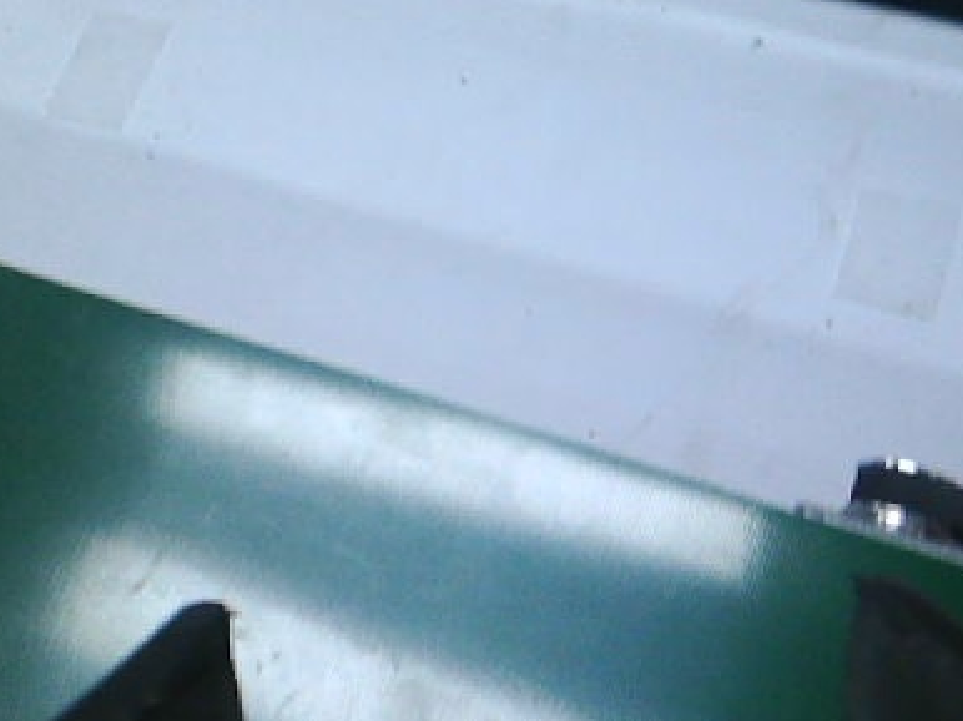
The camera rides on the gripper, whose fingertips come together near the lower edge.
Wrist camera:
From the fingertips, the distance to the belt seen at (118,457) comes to 8 in.
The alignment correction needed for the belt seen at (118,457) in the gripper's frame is 4 in to the left and 2 in down.
